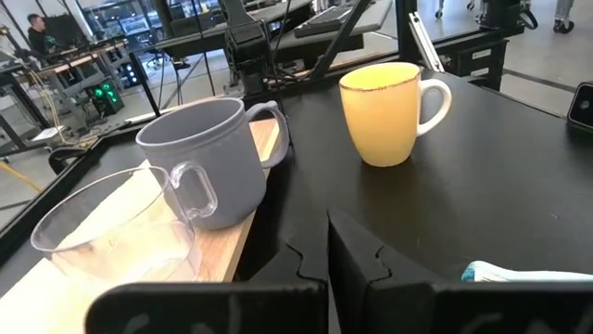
Question: The orange mug located at (384, 110) and pixel (561, 253): which is further from the camera?
(A) the orange mug located at (384, 110)
(B) pixel (561, 253)
Answer: (A)

Question: Pixel (91, 269) and the grey-blue mug located at (208, 159): which is further from the camera?
(A) the grey-blue mug located at (208, 159)
(B) pixel (91, 269)
Answer: (A)

Question: Pixel (161, 167) and pixel (202, 42): which is further from the camera?
(A) pixel (202, 42)
(B) pixel (161, 167)
Answer: (A)

